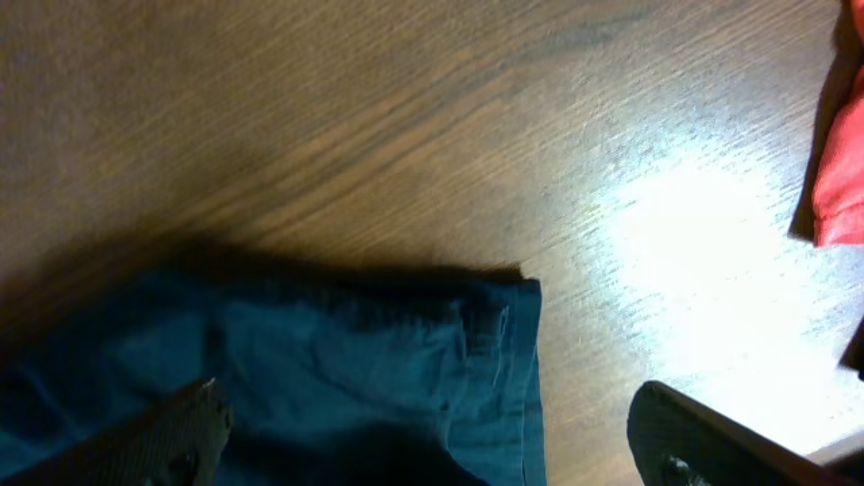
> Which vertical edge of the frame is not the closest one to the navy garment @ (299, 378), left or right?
Right.
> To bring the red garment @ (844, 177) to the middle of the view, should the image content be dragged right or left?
Left.
